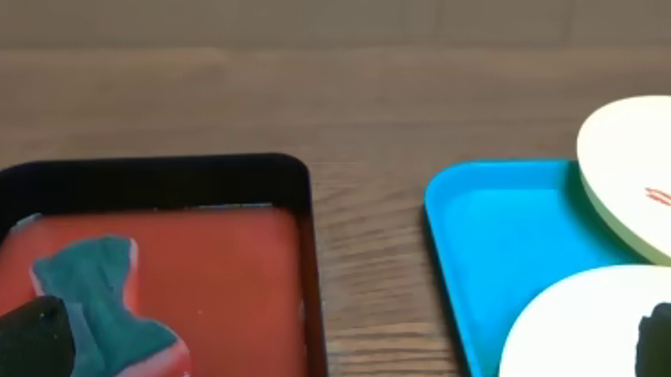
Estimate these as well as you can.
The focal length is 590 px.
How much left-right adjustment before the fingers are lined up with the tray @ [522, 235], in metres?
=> Right by 0.103 m
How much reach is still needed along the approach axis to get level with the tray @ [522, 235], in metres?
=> Approximately 0.227 m
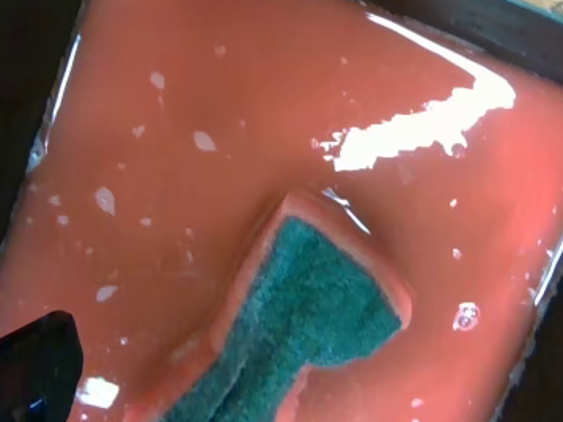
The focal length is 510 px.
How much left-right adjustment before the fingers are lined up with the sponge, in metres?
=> Left by 0.002 m
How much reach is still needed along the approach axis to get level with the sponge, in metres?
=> Approximately 0.039 m
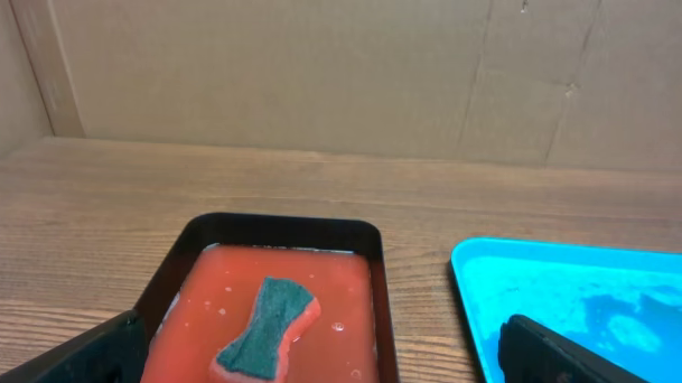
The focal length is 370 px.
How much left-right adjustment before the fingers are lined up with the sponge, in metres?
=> Left by 0.048 m
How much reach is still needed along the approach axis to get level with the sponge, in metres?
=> Approximately 0.093 m
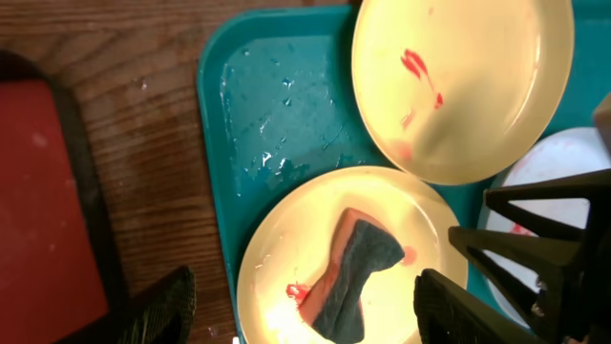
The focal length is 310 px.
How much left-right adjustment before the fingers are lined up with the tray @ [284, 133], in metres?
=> Left by 0.016 m
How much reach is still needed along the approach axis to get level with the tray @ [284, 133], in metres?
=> Approximately 0.151 m
